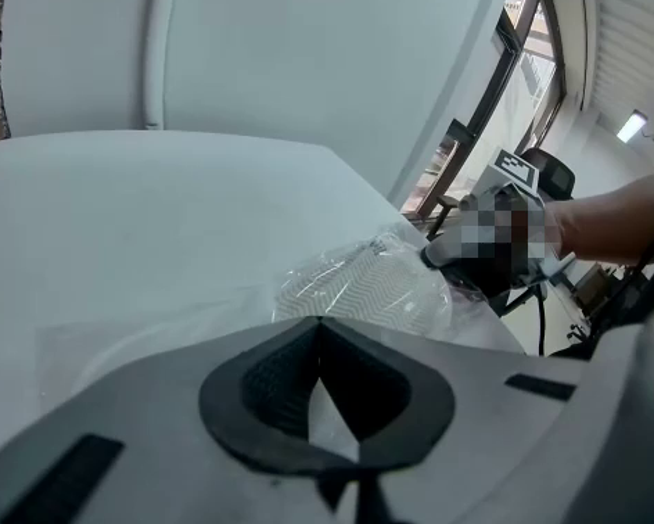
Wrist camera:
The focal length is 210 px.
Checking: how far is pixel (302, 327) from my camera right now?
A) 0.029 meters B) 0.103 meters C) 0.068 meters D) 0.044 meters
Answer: B) 0.103 meters
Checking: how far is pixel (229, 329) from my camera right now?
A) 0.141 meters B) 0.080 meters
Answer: A) 0.141 meters
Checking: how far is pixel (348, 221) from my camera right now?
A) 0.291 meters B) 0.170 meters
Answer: A) 0.291 meters
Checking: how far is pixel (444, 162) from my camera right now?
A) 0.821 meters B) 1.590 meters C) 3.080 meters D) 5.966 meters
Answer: B) 1.590 meters
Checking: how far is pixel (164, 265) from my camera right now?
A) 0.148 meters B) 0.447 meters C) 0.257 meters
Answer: A) 0.148 meters
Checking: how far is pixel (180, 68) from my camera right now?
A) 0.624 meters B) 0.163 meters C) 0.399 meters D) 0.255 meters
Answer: D) 0.255 meters
